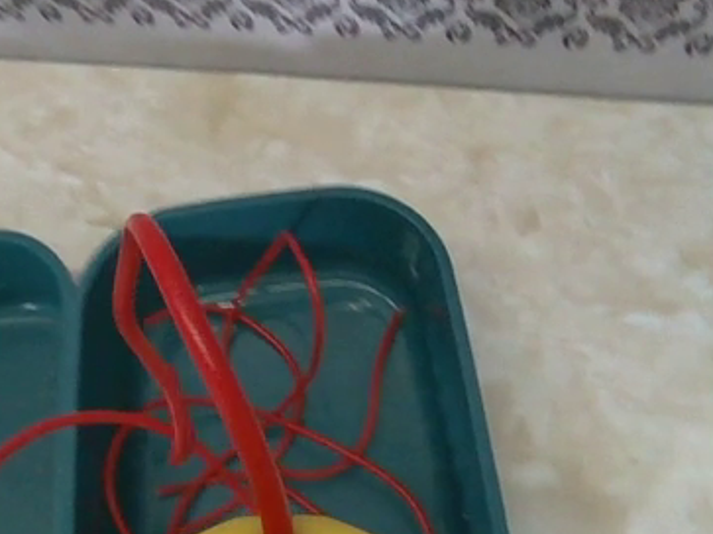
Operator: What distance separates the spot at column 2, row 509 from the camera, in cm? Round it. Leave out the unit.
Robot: 35
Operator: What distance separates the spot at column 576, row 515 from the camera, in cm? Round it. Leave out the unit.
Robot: 34
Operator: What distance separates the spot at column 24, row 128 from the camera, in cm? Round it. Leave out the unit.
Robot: 46
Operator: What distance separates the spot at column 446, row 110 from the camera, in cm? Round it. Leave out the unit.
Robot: 45
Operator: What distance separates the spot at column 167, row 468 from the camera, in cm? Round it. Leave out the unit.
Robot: 35
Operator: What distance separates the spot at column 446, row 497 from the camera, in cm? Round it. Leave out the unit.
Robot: 34
